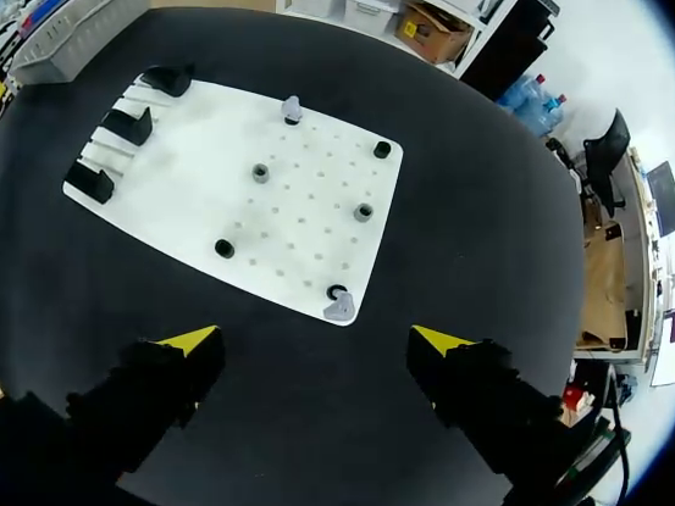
Along the viewing direction, how far away is the grey earbud located at <339, 307>? 14.2 cm
i need the depth for pixel <211, 60> 20.0 cm
does pixel <203, 64> sit closer to the lens than pixel <333, 439> does
(Y/N) N
How far back from the lens is pixel <407, 118>? 22.9 cm
Pixel <222, 72> is how far from the camera? 20.0 cm
Tell me the distance from the viewpoint to pixel <137, 231>. 15.2 cm
Tell me if pixel <275, 128> is nearer to the camera than 40 cm. (Y/N) Y
